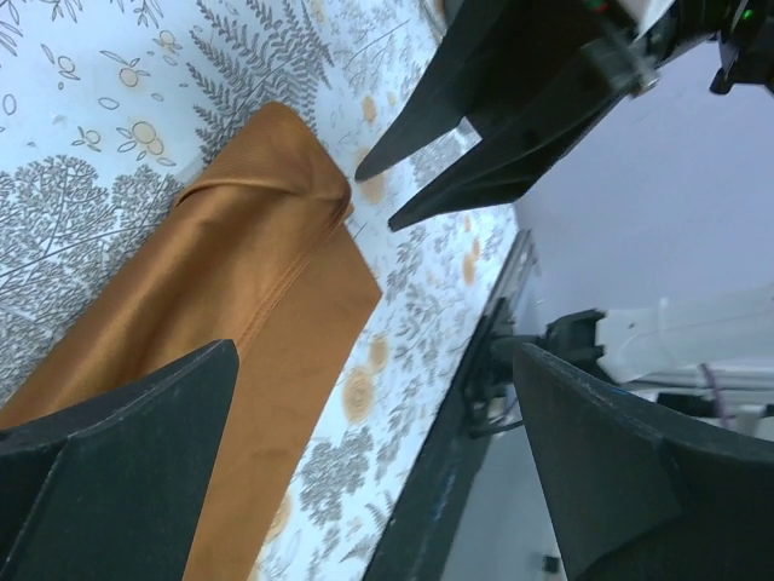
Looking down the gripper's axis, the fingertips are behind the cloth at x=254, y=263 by 9 centimeters.
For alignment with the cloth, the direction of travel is left.
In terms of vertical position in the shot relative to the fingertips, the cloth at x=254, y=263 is further up.
